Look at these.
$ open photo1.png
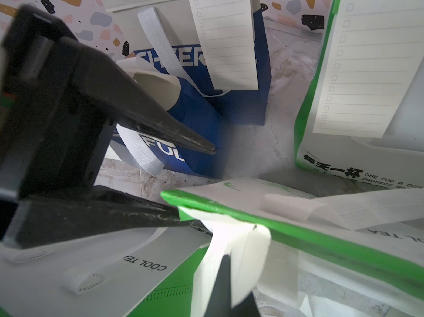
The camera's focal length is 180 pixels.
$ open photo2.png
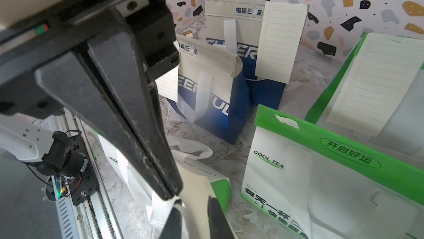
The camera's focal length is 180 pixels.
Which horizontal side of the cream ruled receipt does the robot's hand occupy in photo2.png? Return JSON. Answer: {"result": "left"}
